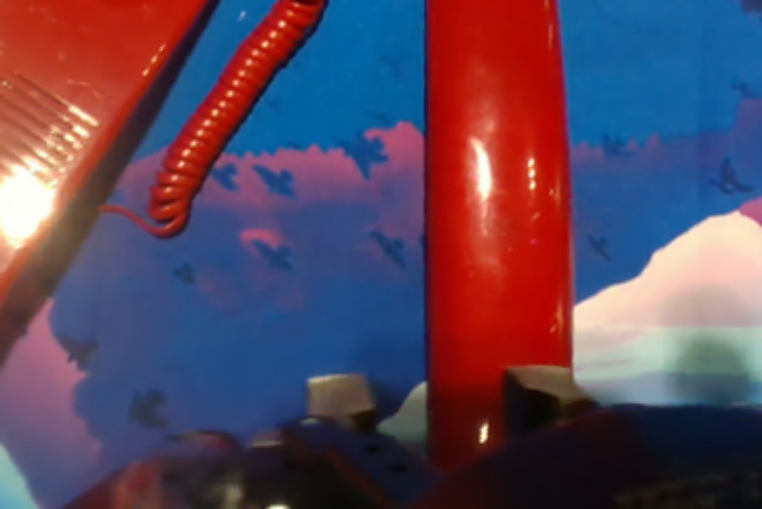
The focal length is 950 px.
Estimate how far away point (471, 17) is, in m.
0.329
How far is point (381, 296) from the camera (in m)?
0.358
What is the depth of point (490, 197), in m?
0.320
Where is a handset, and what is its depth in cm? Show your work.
Pixel: (492, 174)
Opposite edges: (424, 207), (570, 205)
Span in pixels = √((570 - 424)² + (207 - 205)²) = 146 px
Real span ≈ 4.8 cm
Depth = focal length · real span / span in pixels = 950 · 4.8 / 146 = 31.2 cm
